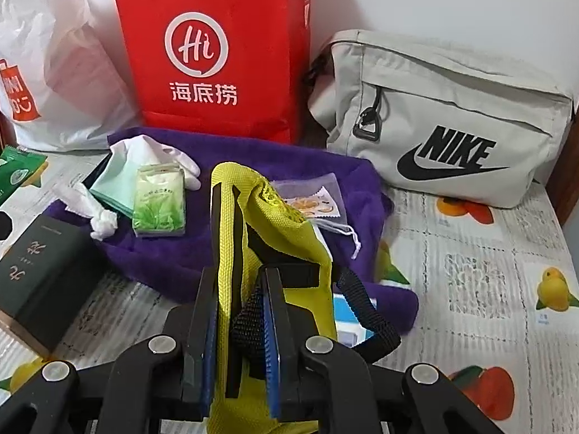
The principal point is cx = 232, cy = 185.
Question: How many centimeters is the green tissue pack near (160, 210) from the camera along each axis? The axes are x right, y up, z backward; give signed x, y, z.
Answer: [-8.3, -2.1, -35.0]

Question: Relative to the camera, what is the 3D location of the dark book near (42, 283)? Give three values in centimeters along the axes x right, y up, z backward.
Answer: [-17.0, -8.0, -25.2]

